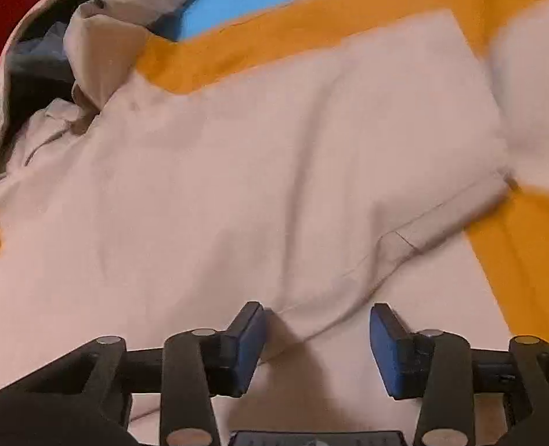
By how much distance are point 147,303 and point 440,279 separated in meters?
0.136

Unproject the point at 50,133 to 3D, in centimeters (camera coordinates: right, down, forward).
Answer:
(-19.4, -7.5, 33.1)

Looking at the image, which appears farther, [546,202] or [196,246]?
[196,246]

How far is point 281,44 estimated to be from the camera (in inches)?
10.79

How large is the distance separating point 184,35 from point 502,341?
0.355 metres

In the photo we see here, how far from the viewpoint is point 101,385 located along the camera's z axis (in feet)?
0.242

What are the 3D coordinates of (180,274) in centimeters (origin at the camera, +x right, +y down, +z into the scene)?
(-4.5, 2.5, 20.4)

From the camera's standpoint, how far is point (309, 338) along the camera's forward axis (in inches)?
6.76

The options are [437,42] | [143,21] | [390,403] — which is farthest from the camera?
[143,21]

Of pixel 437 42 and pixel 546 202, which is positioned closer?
pixel 546 202

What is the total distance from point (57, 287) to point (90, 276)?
0.092ft

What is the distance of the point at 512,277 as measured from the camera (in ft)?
0.494

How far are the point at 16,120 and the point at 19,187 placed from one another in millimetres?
103

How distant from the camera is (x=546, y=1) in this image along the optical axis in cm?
17.2

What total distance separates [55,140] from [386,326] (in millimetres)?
322

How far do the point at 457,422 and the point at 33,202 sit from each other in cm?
30.7

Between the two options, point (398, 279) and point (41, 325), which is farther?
point (41, 325)

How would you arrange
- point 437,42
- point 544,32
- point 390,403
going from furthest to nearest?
point 437,42 > point 544,32 > point 390,403

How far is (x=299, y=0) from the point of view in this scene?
301mm

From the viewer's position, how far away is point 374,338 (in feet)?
0.411

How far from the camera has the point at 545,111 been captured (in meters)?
0.162

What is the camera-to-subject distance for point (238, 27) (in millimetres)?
306

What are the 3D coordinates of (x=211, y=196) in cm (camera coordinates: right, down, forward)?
(-3.3, -1.3, 22.2)
